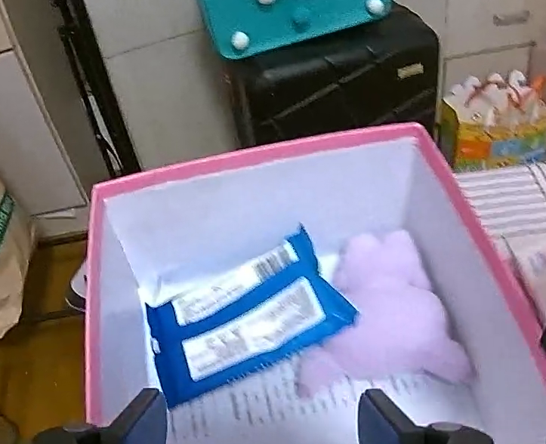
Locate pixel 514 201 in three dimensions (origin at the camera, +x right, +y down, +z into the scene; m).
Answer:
(0.195, -0.019, 0.428)

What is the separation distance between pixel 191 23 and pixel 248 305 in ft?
2.44

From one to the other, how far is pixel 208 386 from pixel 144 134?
83.1 centimetres

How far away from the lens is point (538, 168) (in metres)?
0.45

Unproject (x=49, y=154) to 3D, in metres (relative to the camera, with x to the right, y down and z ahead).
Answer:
(-0.487, -0.155, 1.165)

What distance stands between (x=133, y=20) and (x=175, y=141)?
280 millimetres

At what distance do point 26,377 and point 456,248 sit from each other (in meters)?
1.05

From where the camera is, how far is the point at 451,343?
0.32 meters

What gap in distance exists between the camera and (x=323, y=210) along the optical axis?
1.192 feet

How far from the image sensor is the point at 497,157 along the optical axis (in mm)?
1224

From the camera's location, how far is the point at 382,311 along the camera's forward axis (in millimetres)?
325

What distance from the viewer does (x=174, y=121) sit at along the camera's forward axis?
1.08 metres

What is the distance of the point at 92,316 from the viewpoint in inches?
10.21

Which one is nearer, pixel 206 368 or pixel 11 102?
pixel 206 368

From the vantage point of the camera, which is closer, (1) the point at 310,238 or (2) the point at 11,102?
(1) the point at 310,238

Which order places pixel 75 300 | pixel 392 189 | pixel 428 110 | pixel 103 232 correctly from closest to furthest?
1. pixel 103 232
2. pixel 392 189
3. pixel 428 110
4. pixel 75 300

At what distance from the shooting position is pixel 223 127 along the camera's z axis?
1.13 m

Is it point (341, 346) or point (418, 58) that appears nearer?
point (341, 346)

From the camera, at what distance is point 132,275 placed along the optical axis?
370 mm

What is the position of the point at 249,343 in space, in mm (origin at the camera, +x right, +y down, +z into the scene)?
(-14, 72, 330)

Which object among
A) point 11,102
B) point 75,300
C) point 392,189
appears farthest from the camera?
point 75,300

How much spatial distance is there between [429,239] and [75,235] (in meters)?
1.15

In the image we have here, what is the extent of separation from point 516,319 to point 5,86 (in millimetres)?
1071
